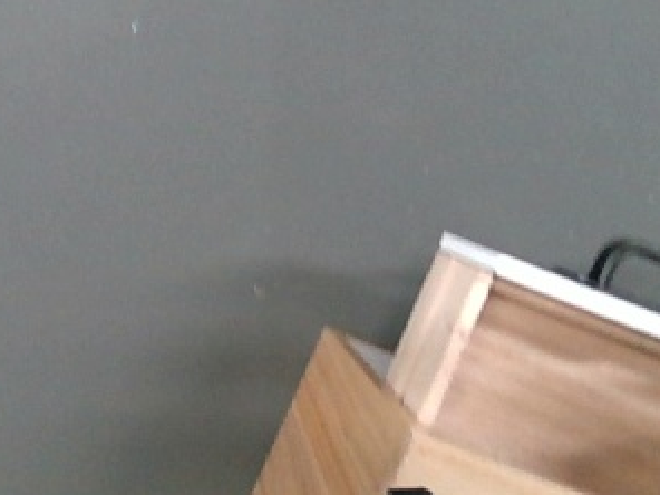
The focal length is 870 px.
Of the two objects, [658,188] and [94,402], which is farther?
[658,188]

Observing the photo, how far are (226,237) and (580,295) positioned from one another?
24.9 cm

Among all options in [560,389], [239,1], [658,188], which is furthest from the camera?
[658,188]

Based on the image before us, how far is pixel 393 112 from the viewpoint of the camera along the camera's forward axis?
62.6cm

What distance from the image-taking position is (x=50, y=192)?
582 millimetres

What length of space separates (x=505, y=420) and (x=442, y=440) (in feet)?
0.381

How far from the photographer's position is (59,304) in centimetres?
59.5

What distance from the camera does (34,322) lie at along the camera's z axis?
0.593 meters

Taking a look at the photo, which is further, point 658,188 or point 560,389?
point 658,188

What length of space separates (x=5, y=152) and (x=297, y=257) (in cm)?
21.9

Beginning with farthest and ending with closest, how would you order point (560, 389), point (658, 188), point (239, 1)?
point (658, 188) → point (239, 1) → point (560, 389)

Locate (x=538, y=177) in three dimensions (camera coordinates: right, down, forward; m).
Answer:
(0.148, -0.051, 0.656)

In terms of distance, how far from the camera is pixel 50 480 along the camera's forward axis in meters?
0.614

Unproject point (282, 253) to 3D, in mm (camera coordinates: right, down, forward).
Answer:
(-36, 4, 624)

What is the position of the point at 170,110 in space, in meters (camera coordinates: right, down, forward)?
(-0.111, -0.096, 0.591)

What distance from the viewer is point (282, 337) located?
63.4 cm

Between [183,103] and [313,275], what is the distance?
0.154 meters

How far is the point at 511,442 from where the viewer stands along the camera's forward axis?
0.549 meters

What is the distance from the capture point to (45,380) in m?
0.602

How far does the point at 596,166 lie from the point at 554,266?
0.079m

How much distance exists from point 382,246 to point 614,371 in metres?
0.174

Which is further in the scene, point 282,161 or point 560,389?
point 282,161

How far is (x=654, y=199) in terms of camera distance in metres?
0.677
